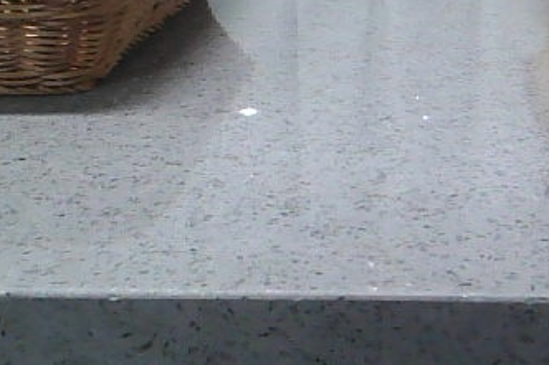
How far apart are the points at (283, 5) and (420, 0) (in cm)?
14.5
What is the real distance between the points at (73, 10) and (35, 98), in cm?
6.6
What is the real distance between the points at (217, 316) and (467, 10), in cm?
67.2
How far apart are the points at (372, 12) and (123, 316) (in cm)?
65.6
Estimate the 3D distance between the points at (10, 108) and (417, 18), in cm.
51.5
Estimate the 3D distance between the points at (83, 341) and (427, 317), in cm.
11.0
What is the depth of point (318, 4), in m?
0.854
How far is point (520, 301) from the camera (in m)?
0.251
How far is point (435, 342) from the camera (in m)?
0.256
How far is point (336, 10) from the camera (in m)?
0.854
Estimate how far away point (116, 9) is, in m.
0.383
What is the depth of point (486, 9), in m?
0.868
